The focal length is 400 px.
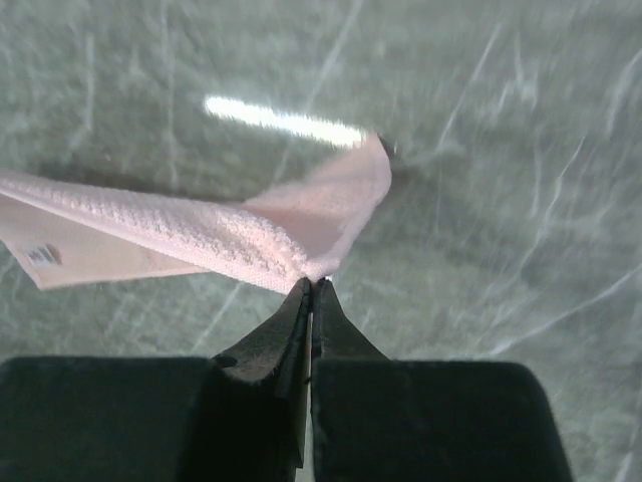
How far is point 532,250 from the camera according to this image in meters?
0.313

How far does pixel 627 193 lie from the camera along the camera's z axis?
0.286m

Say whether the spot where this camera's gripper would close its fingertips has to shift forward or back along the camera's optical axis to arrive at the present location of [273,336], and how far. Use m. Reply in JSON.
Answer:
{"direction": "back", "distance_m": 0.059}

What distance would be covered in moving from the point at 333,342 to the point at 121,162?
42.6 centimetres

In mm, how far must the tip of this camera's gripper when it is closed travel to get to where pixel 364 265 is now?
214

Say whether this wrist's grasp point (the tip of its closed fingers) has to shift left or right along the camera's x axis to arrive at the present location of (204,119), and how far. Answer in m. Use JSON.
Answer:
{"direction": "left", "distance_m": 0.118}

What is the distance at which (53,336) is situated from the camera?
1.690 feet

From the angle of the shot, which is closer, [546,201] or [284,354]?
[284,354]

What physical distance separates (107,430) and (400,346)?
1.154 feet

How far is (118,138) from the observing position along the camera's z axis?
16.78 inches

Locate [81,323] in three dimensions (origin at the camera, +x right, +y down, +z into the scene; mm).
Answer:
(-312, 107, 493)

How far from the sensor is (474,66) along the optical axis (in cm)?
30.4

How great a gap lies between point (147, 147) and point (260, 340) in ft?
1.283

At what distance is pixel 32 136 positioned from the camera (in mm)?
467

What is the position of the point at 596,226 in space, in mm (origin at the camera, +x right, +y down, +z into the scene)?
(202, -10, 296)

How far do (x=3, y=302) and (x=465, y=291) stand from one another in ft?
1.973

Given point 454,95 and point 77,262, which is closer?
point 454,95

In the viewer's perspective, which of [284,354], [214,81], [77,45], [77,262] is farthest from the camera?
[77,262]

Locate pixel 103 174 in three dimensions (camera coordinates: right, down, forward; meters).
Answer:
(-0.254, -0.073, 0.442)

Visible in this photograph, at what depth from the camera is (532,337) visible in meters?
0.324

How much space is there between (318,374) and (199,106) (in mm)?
402

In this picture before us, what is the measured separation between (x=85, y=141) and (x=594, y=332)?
53.5cm

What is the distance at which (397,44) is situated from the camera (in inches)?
12.58

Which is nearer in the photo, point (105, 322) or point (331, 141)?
point (331, 141)

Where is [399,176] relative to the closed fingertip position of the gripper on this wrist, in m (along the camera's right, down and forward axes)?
(0.066, -0.072, 0.188)

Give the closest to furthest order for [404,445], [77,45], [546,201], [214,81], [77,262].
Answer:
[404,445]
[546,201]
[214,81]
[77,45]
[77,262]

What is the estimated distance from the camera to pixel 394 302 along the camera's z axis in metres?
0.357
